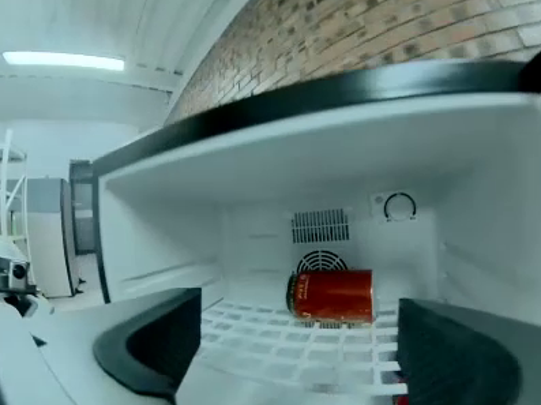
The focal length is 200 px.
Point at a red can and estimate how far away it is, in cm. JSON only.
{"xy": [330, 293], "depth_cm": 23.3}
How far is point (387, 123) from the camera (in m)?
0.114
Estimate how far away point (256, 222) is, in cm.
35.8
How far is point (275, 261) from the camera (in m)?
0.341
